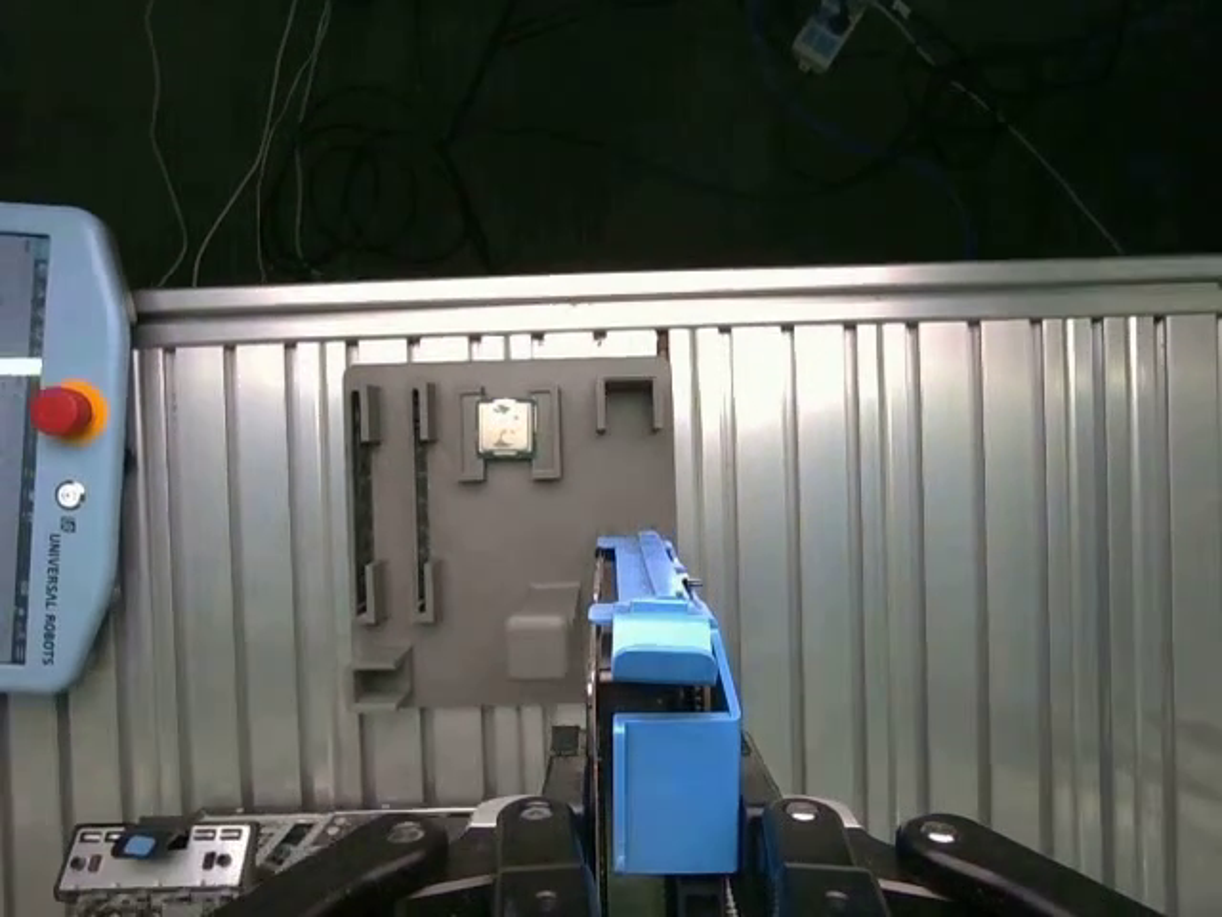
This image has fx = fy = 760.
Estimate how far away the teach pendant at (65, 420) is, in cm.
46.3
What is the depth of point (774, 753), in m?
0.485
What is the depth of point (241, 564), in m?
0.487
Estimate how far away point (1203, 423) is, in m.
0.481
